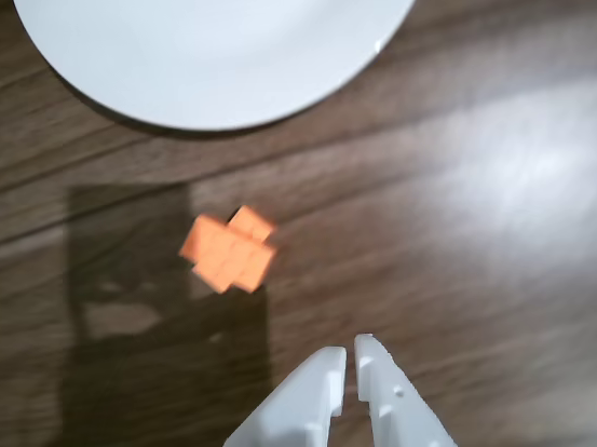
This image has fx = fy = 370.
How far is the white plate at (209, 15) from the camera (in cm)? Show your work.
Physical size ≈ 16.3 cm
Edge pixels: (26, 30), (395, 30)
Apparent size = 395 - 26 = 369 px
Distance from the camera = focal length * physical size / apparent size = 370 * 16.3 / 369 = 16.3 cm
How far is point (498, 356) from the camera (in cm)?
15.7
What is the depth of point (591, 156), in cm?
16.1
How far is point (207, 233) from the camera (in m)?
0.153
